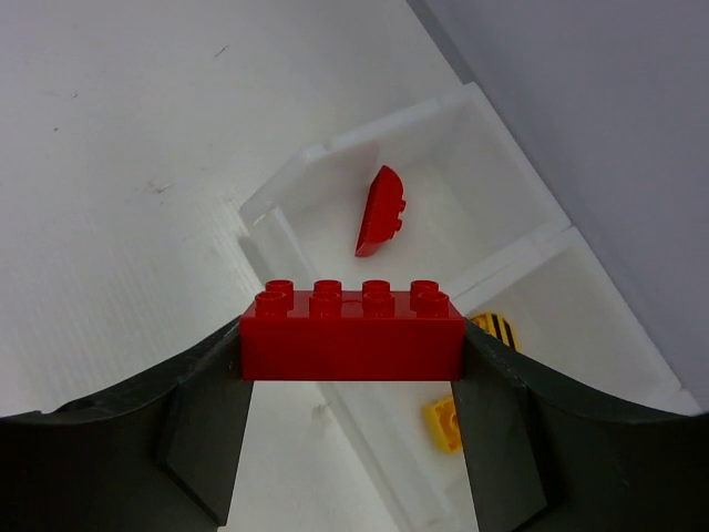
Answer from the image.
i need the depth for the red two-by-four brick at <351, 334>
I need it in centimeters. 12.1 centimeters
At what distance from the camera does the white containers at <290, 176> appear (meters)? 0.261 meters
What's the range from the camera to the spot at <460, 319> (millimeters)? 123 millimeters
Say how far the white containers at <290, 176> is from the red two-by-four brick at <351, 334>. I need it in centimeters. 16.1 centimeters
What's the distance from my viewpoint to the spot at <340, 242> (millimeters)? 324 millimeters
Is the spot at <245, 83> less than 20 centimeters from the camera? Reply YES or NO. NO
